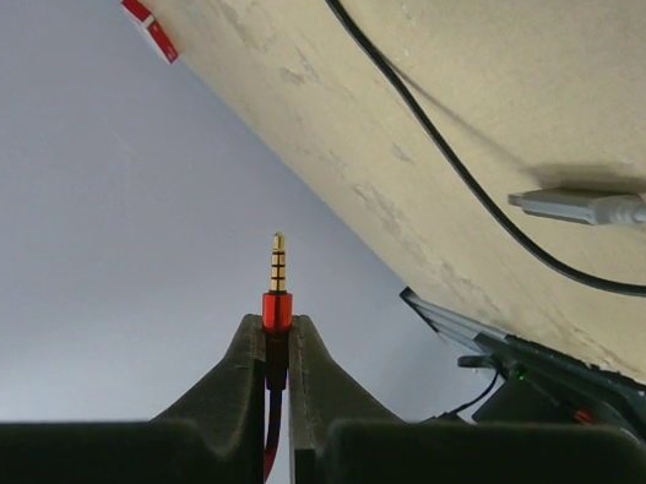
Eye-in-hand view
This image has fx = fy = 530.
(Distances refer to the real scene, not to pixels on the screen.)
distance from pixel (220, 55) to pixel (152, 55) = 23.8 cm
distance from camera to pixel (33, 211) = 63.0 cm
farther object (pixel (144, 174) | pixel (220, 55)) = pixel (144, 174)
sensor-to-pixel (90, 190) distance = 64.0 cm
pixel (549, 297) or pixel (152, 55) in front = pixel (549, 297)
depth at pixel (444, 181) = 28.9 cm
3D distance between pixel (144, 174) and pixel (549, 297) = 50.3 cm
